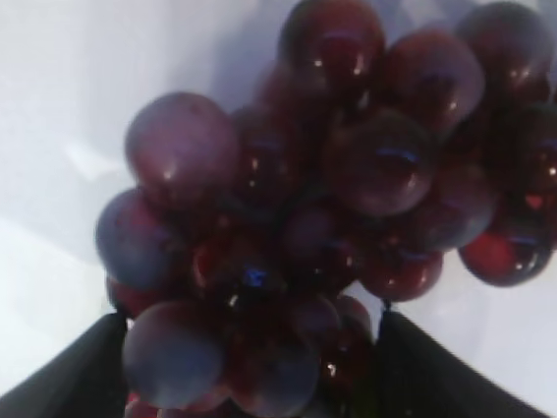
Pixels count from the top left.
Quick one: depth of the grape seen at (x=180, y=143) (mm)? Roughly 68 mm
Sideways and up-down adjustment to point the claw at the grape seen at (x=180, y=143) (mm)? Left 11 mm, up 58 mm
